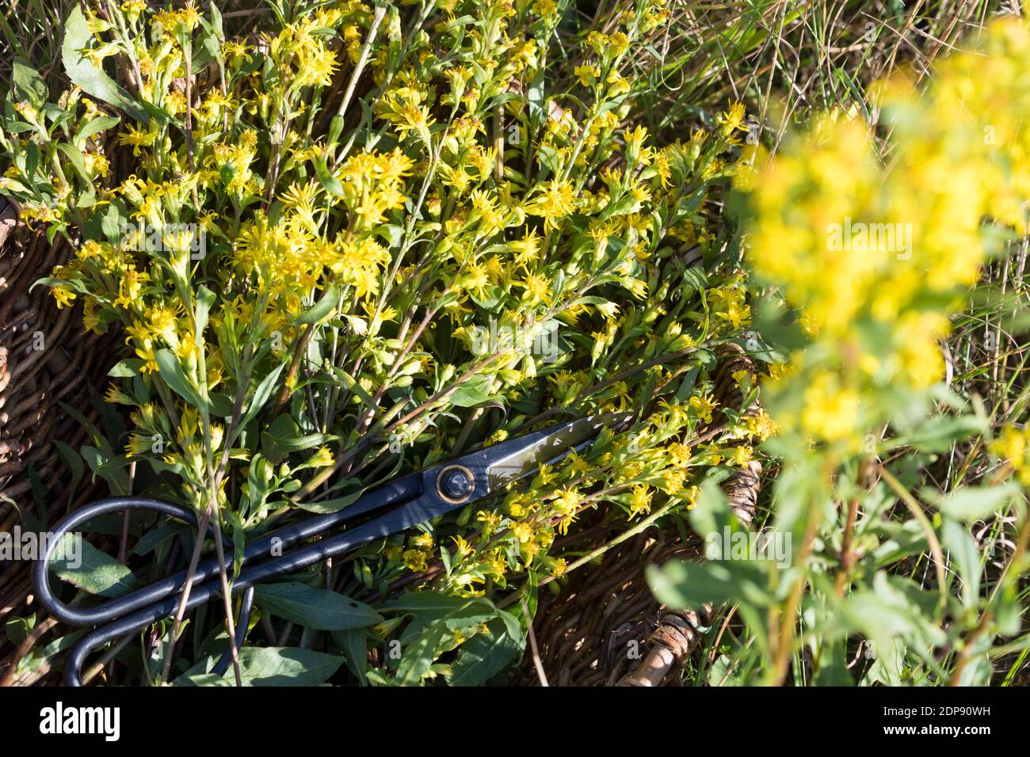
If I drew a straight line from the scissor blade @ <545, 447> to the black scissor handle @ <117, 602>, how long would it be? 15.2 centimeters
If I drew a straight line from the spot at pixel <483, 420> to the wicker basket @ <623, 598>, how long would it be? 8.9 centimeters
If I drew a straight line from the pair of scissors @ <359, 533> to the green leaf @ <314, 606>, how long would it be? 3.0 centimeters
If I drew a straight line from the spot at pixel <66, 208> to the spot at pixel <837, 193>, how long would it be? 25.2 centimeters
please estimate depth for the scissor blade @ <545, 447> 44.5 centimeters
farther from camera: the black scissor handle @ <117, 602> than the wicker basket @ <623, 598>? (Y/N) N
